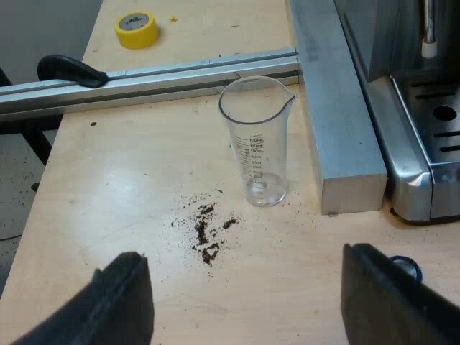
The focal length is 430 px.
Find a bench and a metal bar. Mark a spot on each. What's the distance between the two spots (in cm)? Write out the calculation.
Bench: at (108, 201), depth ≈ 43.6 cm
Metal bar: at (338, 129), depth ≈ 38.4 cm
Offset across the image ≈ 22.7 cm
Depth offset = 43.6 - 38.4 = 5.2 cm
Distance = sqrt(offset across the image^2 + depth offset^2) = sqrt(22.7^2 + 5.2^2) = 23.3 cm
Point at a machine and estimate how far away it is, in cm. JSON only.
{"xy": [423, 144], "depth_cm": 35.2}
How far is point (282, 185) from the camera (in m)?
0.393
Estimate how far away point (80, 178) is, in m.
0.461
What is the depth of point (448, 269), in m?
0.343
